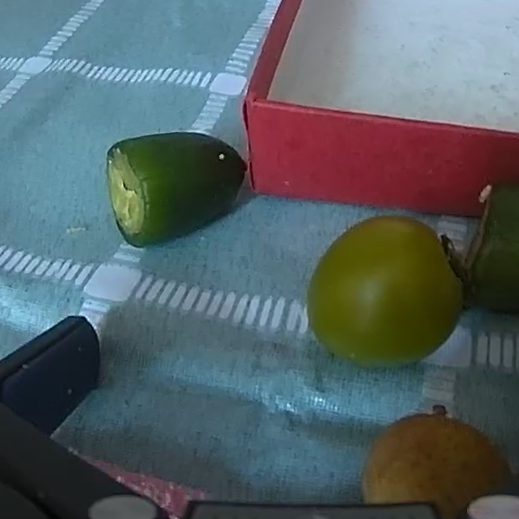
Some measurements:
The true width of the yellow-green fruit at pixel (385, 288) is 0.03 m.
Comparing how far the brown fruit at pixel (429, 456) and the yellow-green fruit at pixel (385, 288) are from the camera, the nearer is the brown fruit.
